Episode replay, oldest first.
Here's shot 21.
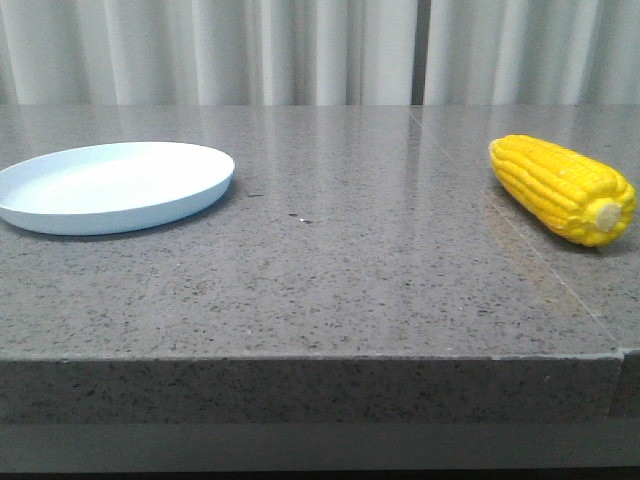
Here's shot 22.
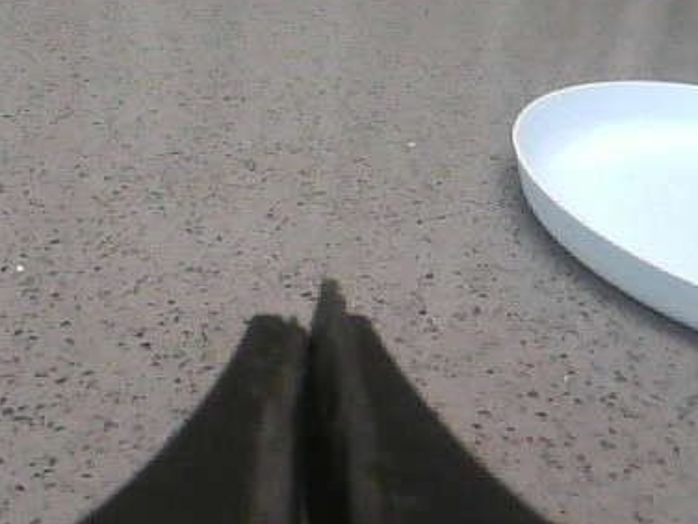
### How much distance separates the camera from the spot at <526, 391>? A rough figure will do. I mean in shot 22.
9 inches

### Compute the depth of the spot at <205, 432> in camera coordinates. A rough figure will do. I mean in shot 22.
4 inches

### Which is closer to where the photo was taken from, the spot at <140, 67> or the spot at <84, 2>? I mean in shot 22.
the spot at <140, 67>

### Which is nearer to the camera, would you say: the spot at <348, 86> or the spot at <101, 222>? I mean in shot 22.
the spot at <101, 222>

